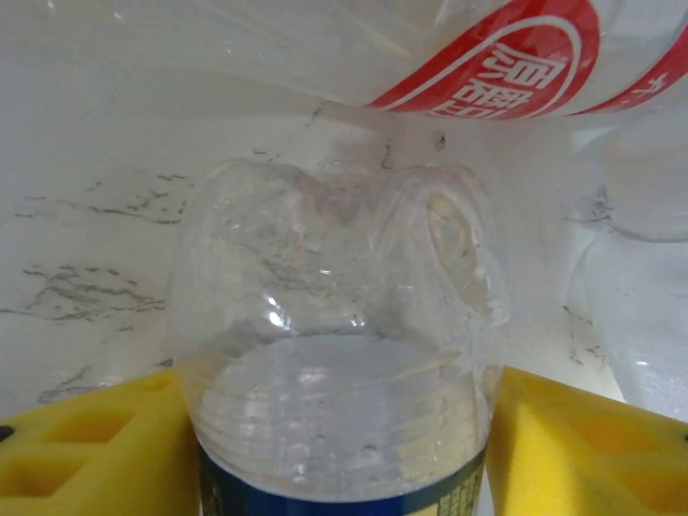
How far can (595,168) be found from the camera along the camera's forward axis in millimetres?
122

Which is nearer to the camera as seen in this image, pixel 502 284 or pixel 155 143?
pixel 155 143

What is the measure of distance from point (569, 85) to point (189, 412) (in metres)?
0.089

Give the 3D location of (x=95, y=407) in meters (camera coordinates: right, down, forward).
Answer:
(-0.043, 0.026, 0.072)

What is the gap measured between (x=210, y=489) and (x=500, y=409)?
0.181ft

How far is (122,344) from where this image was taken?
0.100m

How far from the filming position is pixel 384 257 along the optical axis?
0.082 metres

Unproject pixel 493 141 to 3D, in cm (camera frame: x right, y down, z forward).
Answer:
(4.1, -3.1, 11.3)

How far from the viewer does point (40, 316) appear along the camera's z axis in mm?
94

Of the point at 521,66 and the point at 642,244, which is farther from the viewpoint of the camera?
the point at 642,244

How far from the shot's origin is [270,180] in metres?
0.095

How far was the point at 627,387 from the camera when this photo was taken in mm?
144

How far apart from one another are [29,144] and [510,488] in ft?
0.381

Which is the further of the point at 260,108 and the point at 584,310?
the point at 584,310

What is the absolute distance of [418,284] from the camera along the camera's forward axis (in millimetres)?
79

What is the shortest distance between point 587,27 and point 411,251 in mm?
45

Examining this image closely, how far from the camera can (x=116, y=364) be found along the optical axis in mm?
100

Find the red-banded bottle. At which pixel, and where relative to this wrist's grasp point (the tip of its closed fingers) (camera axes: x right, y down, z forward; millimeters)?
[505, 54], offset (23, -60, -33)

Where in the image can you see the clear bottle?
[333,323]
